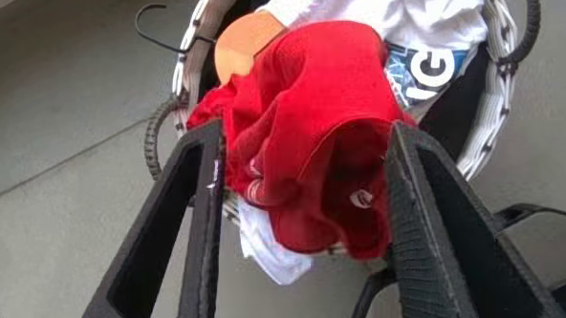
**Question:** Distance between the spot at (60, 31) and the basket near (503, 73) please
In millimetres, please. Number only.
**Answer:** 708

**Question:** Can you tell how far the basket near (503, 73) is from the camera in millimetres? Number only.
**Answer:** 698

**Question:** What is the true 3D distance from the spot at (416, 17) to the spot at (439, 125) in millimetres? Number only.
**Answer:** 125

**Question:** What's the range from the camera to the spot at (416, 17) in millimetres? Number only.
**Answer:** 693

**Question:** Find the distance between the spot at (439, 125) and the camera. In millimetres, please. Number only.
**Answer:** 725

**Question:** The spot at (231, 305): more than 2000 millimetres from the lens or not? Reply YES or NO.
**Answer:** NO.

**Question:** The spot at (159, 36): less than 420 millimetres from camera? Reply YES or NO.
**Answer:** NO.

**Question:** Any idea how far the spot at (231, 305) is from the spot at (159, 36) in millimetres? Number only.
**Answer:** 465

